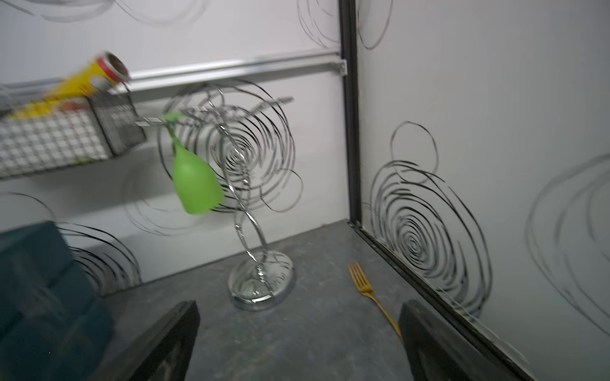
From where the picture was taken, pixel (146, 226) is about 53.3 centimeters away.
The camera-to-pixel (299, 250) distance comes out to 54.2 centimeters.
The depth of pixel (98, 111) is 30.2 centimeters.
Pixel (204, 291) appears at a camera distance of 46.7 centimeters.
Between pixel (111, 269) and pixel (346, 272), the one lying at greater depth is pixel (111, 269).
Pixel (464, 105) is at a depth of 30.3 centimeters.
